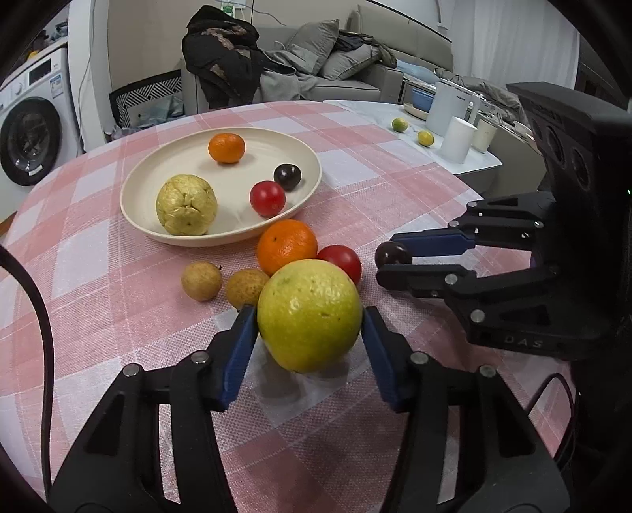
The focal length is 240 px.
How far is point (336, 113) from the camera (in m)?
0.431
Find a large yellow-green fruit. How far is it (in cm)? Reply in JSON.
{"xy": [310, 307], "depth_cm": 9.5}
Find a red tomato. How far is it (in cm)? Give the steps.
Location: (343, 257)
Edge pixels: (325, 247), (361, 272)
Apparent size = sqrt((361 - 325)^2 + (272 - 247)^2) = 44 px
Actual size: about 2.8 cm
Distance from the camera = focal length * actual size / apparent size = 240 * 2.8 / 44 = 15.3 cm
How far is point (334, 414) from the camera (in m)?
0.106
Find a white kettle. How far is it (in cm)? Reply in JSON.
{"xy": [450, 102], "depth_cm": 65.1}
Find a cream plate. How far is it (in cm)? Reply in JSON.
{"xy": [268, 148], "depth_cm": 27.0}
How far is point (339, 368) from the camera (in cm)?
12.5
